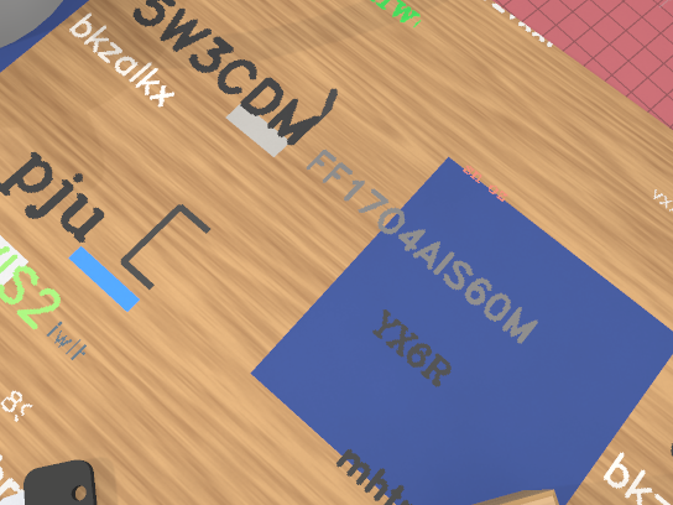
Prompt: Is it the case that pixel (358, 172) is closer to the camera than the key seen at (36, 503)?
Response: No.

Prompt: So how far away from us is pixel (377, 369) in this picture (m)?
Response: Somewhere near 0.215 metres.

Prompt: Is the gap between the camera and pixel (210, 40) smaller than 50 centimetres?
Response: Yes.

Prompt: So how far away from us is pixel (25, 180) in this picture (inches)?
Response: Roughly 9.1 inches.

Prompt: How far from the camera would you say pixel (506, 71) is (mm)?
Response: Maybe 250 millimetres.

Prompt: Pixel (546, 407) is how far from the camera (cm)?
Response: About 21.3 centimetres.

